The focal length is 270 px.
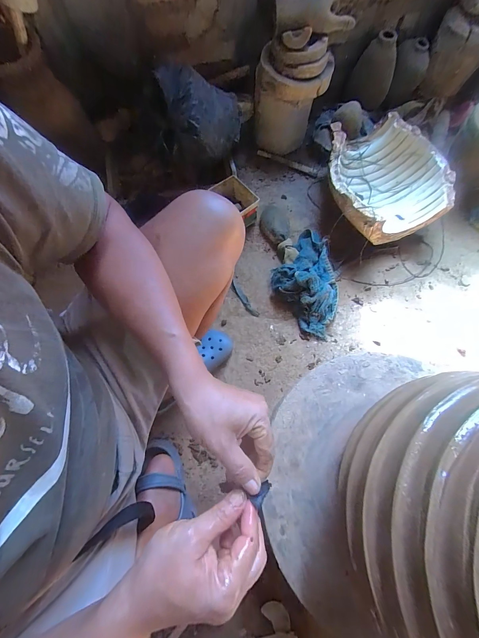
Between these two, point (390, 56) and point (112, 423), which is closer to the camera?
point (112, 423)

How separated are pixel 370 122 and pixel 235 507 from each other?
111.3 cm

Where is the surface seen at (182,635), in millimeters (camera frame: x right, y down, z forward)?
(-118, 657, 569)

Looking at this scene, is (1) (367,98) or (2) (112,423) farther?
(1) (367,98)

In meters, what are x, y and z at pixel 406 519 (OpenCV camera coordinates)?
(0.120, 0.144, 0.196)

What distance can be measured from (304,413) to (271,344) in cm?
32.1

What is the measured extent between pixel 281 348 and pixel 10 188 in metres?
0.64

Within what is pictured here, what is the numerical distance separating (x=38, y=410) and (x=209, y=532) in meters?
0.19

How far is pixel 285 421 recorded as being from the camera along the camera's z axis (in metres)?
0.44

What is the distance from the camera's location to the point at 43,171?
0.734 ft

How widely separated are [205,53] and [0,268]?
0.92m

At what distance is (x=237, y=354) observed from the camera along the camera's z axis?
74.2 cm

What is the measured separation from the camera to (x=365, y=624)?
0.35 m

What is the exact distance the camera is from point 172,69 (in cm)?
67.5

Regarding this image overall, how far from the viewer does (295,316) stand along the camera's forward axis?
0.77 m

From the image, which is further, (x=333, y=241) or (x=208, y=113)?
(x=333, y=241)

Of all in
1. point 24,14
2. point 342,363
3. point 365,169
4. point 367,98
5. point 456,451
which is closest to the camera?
point 456,451

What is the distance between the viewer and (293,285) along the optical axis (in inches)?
28.57

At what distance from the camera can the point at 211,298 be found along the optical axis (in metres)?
0.41

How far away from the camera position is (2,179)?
192 millimetres

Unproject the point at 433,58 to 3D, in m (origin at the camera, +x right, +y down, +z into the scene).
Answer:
(0.612, -0.823, 0.864)

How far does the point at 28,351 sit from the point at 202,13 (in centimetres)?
94.0

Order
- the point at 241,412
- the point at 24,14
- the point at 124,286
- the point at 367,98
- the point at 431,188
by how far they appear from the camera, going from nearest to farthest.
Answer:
the point at 241,412
the point at 124,286
the point at 24,14
the point at 431,188
the point at 367,98
